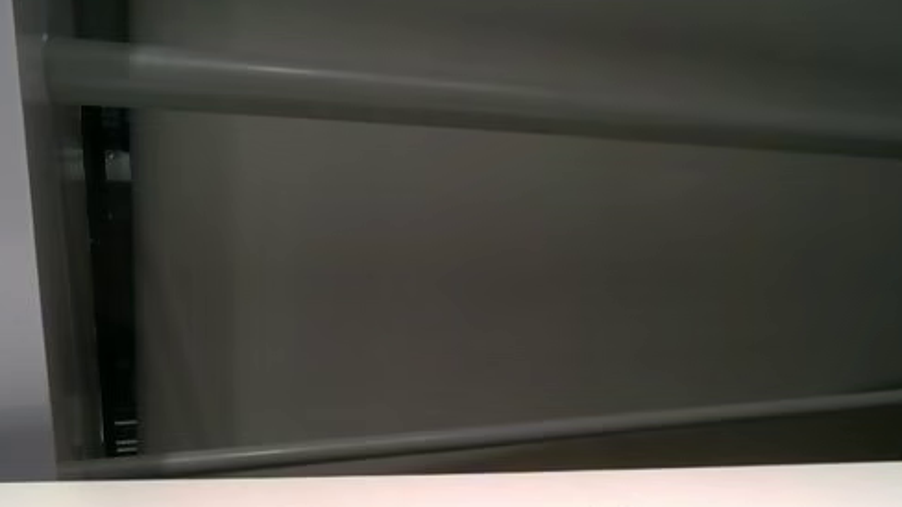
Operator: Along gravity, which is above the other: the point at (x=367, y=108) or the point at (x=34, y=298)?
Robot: The point at (x=367, y=108).
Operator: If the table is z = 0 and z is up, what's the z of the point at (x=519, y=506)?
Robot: Around 0 mm.
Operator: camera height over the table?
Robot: Around 245 mm.
